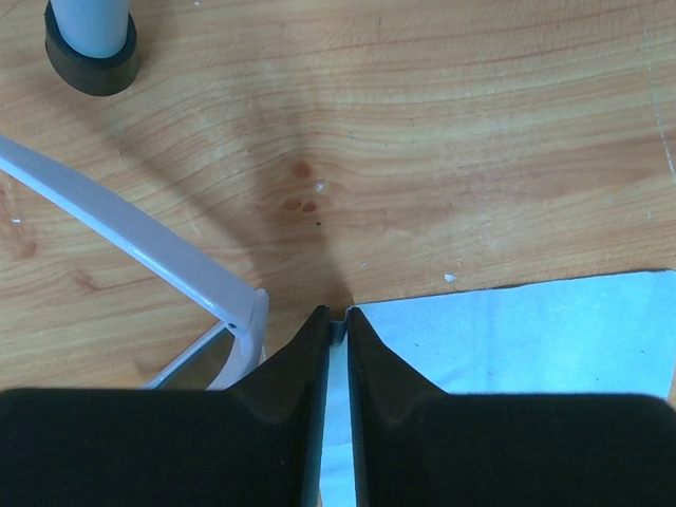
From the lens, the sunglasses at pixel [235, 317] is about 4.5 inches away.
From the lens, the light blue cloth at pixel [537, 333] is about 6.2 inches away.
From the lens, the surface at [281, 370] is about 3.6 inches away.
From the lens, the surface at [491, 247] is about 5.7 inches away.
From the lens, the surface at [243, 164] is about 5.2 inches away.
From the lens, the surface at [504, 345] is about 6.2 inches away.
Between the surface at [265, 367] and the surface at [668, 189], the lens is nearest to the surface at [265, 367].
